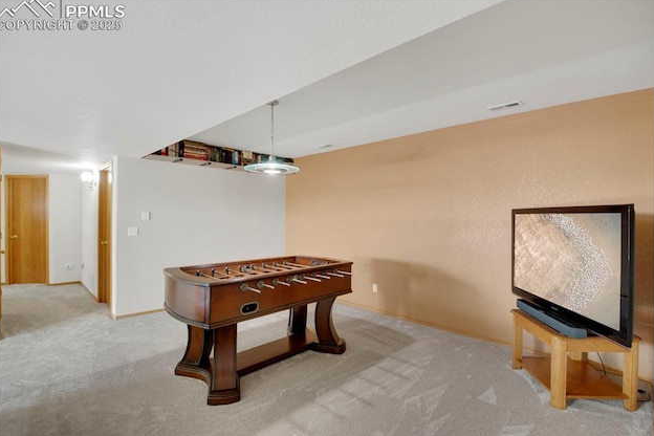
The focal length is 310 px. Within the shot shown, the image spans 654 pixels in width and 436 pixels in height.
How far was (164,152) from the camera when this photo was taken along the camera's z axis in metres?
4.19

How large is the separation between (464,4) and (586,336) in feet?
7.82

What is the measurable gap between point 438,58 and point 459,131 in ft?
5.56

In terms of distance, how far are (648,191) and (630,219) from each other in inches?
37.1

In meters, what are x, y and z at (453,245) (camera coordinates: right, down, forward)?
(1.49, 0.33, 3.62)

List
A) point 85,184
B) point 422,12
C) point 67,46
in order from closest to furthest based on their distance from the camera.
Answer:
point 422,12 < point 67,46 < point 85,184

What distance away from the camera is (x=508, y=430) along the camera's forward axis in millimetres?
1955

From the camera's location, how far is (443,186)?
3722 mm

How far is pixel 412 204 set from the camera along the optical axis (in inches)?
159

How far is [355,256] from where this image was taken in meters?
4.70

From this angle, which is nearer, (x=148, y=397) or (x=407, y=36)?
(x=407, y=36)

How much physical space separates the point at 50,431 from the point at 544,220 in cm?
384

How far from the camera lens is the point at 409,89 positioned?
2585 millimetres

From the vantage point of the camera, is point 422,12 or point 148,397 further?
point 148,397

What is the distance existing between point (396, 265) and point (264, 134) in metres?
2.49

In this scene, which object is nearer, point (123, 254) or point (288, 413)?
point (288, 413)

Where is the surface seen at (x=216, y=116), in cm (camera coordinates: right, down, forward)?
(-88, -81, 246)

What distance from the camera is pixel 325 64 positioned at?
1.64 metres

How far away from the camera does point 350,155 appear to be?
15.7ft

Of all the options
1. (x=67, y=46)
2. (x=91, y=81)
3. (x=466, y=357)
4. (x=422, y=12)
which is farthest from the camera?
(x=466, y=357)

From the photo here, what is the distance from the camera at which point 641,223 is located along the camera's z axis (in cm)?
251

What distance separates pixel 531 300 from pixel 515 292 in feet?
0.69

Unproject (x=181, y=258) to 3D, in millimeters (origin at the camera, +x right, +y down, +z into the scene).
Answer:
(-2136, 595, 4562)
